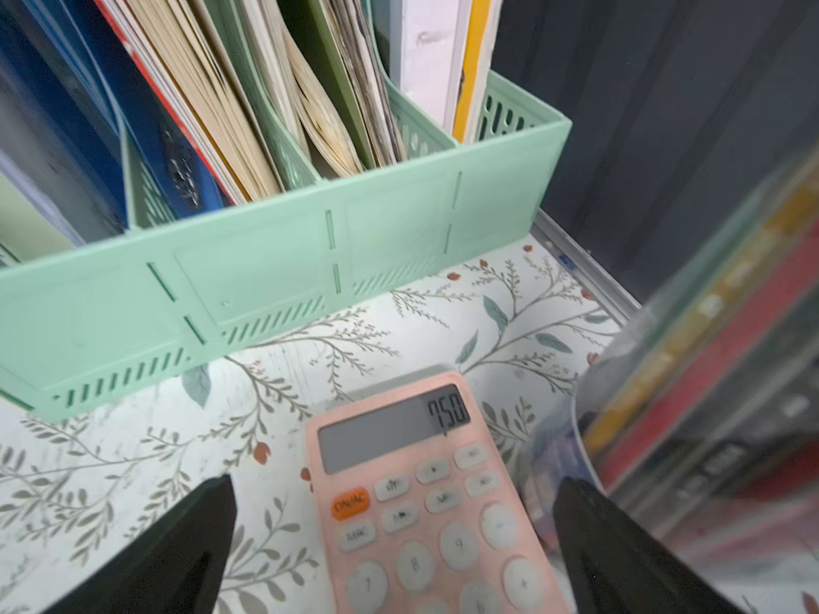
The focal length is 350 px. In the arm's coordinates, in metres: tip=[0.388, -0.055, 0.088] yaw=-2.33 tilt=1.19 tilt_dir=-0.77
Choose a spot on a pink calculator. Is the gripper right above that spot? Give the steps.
Pink calculator: pixel (428, 510)
Spot straight below the gripper: (394, 546)
Offset right in the image ≈ 0.015 m
Offset up in the image ≈ 0.014 m
Image right, in the arm's axes = (cos(yaw), sin(yaw)) = (cos(-2.33), sin(-2.33)) = (-0.688, -0.725)
Image up, in the arm's axes = (-sin(yaw), cos(yaw)) = (0.725, -0.688)
Move = offset right × image right + offset up × image up = 0.015 × (-0.688, -0.725) + 0.014 × (0.725, -0.688) = (0.000, -0.021) m
New position = tip + move = (0.388, -0.055) + (0.000, -0.021) = (0.388, -0.076) m
Length of the move = √(0.000² + (-0.021)²) = 0.021 m
Lined up (within 0.02 m)? 0.021 ≥ 0.02, so no
